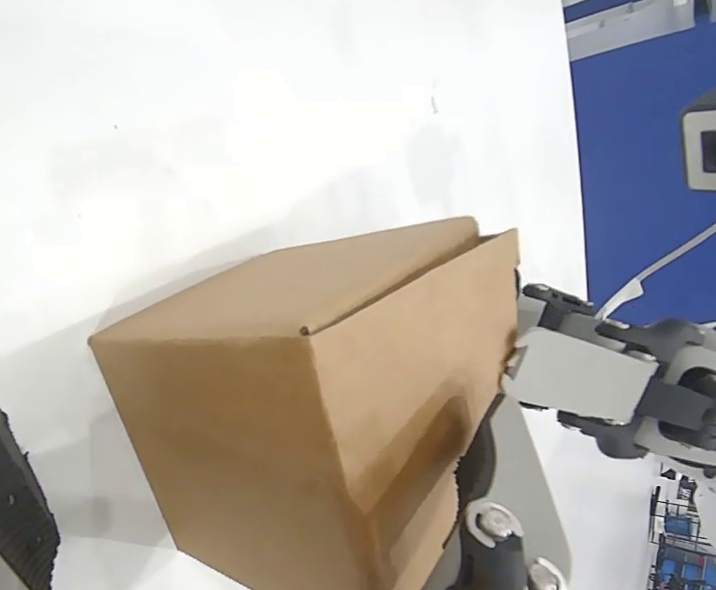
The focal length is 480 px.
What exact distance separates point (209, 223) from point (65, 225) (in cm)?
5.1

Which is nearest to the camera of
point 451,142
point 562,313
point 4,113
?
point 4,113

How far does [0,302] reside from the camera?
0.344 ft

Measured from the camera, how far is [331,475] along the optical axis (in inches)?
3.55

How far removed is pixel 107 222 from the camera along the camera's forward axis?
132 millimetres

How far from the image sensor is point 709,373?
17.7 centimetres

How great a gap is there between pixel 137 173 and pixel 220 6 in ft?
0.236

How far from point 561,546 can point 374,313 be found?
0.055 m

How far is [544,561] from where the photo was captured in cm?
8.4

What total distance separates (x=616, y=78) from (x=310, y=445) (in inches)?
44.73

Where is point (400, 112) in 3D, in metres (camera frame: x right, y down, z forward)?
(0.020, -0.092, 0.274)

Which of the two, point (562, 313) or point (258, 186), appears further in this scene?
point (562, 313)

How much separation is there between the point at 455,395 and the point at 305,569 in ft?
0.185

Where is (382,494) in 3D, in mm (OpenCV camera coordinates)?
(6, 42, 99)

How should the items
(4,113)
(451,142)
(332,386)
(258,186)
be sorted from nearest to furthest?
1. (332,386)
2. (4,113)
3. (258,186)
4. (451,142)

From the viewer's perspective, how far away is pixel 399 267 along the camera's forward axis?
0.108m

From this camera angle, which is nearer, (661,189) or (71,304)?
(71,304)

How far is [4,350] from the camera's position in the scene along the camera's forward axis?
10.4cm

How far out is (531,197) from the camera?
0.442 m

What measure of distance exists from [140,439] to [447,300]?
91 mm

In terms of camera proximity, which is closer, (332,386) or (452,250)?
(332,386)

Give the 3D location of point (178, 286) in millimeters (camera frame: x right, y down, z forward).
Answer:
(-57, -4, 152)

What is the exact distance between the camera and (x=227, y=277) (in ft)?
0.493
